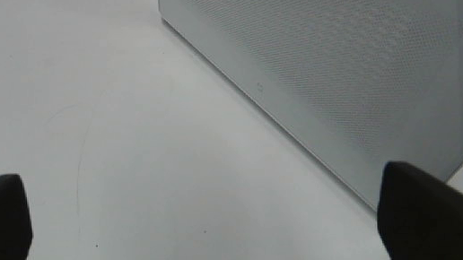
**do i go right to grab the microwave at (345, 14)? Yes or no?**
yes

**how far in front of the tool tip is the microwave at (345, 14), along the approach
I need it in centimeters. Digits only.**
20.9

